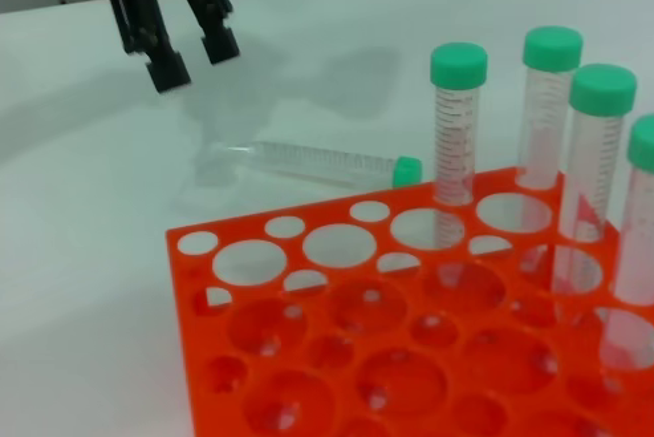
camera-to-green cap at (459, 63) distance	30.5 cm
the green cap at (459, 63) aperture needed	2.0 cm
